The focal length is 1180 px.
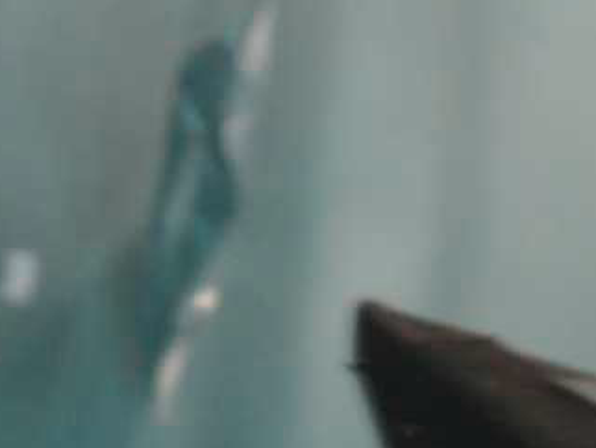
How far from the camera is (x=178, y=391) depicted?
38.2 centimetres

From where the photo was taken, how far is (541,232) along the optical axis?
1.501ft

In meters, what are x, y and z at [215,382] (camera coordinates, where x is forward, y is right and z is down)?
(0.387, -0.027, 0.052)

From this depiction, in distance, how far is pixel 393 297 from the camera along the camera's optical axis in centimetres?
42.4

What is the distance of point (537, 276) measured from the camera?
1.458ft

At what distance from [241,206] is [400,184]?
0.07 meters

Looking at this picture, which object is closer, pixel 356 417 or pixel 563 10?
pixel 356 417

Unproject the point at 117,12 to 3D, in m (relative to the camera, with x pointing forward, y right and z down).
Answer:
(0.476, -0.073, -0.086)

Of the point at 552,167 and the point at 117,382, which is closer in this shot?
the point at 117,382

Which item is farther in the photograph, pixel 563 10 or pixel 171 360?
pixel 563 10

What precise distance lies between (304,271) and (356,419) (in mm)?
59

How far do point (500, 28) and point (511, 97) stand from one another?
0.04m

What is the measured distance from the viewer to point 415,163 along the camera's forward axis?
1.522 feet

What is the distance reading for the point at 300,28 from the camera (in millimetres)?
494

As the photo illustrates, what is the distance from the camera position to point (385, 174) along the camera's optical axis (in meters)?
0.46

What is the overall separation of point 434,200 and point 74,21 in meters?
0.16

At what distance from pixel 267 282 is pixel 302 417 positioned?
0.05 metres

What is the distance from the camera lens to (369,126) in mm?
469

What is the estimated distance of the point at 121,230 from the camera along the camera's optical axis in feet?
1.36

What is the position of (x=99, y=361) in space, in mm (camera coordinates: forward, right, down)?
(382, -65, 45)

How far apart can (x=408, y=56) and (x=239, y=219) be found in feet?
0.39
